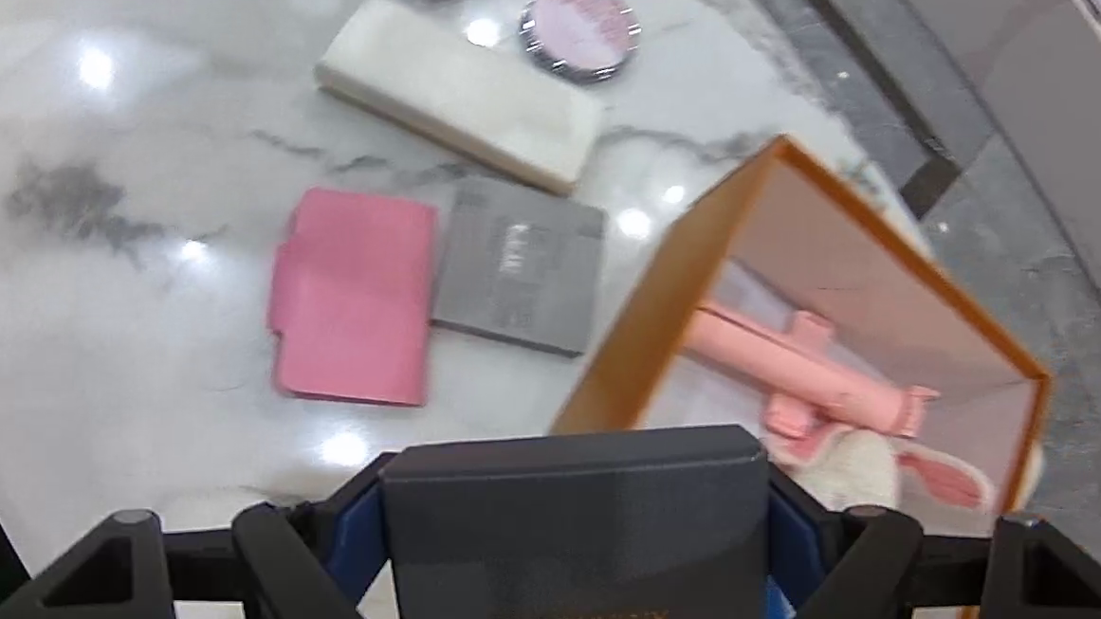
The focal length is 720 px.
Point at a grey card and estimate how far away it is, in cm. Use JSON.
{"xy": [521, 249], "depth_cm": 36.6}
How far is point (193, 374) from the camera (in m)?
0.316
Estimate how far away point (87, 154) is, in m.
0.320
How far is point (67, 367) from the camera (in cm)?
29.6
